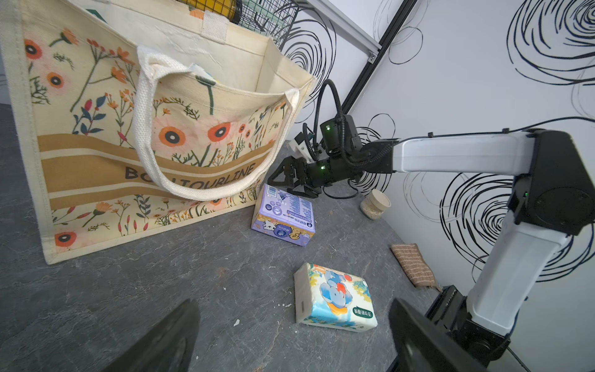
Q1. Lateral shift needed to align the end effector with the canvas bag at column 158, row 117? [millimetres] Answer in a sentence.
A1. To be in line with the canvas bag at column 158, row 117, the fingertips should slide 139 mm left.

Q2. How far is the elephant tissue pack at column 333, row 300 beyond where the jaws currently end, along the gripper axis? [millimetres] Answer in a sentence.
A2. Along the gripper's pointing direction, the elephant tissue pack at column 333, row 300 lies ahead of the fingertips by 182 mm.

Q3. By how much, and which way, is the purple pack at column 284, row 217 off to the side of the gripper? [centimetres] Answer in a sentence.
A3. To line the gripper up with the purple pack at column 284, row 217, it needs to move 2.4 cm left.

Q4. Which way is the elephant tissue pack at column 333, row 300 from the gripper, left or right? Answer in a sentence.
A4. Relative to the end effector, the elephant tissue pack at column 333, row 300 falls on the right.

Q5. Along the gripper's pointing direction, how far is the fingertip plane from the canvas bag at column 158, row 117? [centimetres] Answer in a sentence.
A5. Along the gripper's pointing direction, the canvas bag at column 158, row 117 lies ahead of the fingertips by 15.6 cm.

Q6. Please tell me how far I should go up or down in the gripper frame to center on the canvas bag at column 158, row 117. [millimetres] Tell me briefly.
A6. It's 53 mm up.

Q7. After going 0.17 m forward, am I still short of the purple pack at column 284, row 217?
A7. yes

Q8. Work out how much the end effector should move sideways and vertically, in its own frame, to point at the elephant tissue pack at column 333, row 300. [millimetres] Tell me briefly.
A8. You'd move 68 mm right and 243 mm down.

